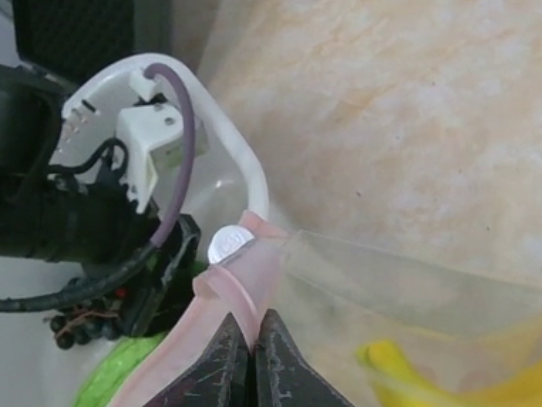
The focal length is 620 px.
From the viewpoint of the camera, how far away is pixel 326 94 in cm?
57.7

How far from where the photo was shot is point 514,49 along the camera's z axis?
488 millimetres

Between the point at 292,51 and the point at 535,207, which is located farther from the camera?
the point at 292,51

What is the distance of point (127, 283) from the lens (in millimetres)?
444

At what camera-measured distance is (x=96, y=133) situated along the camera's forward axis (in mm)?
527

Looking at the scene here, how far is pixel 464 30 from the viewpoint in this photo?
20.62 inches

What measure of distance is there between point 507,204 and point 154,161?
9.65 inches

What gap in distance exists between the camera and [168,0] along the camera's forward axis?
60.3 cm

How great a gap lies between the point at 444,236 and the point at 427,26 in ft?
0.679

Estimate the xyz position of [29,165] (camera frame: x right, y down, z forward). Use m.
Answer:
(-0.149, -0.023, 0.380)

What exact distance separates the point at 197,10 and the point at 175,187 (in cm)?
42.0

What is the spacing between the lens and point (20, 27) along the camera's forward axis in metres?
0.812

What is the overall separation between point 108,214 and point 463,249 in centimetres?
24.9

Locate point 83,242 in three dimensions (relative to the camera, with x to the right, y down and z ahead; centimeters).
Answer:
(-12.8, 2.7, 41.8)

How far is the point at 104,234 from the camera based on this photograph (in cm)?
42.5

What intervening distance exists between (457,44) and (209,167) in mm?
242

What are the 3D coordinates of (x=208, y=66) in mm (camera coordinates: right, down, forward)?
(-70, -153, 698)

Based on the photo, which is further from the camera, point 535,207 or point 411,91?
point 411,91

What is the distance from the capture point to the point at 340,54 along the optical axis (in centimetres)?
59.0

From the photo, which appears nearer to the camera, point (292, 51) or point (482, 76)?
point (482, 76)

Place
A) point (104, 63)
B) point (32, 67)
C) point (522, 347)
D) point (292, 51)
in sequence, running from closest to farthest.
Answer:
point (522, 347), point (292, 51), point (104, 63), point (32, 67)

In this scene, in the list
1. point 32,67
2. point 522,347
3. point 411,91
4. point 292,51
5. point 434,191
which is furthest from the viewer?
point 32,67

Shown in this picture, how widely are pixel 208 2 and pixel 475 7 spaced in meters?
0.347
